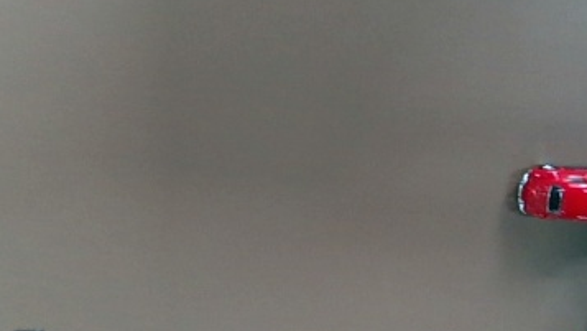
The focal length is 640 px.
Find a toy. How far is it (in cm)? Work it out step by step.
Position in the image: (551, 191)
Edge pixels: (580, 219), (581, 166)
Size in the image = √((581 - 580)² + (219 - 166)²) = 53 px
Actual size ≈ 4.4 cm
Depth = focal length · actual size / size in the image = 640 · 4.4 / 53 = 53.1 cm
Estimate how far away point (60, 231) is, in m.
0.558
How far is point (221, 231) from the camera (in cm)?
55.7
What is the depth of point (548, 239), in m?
0.562
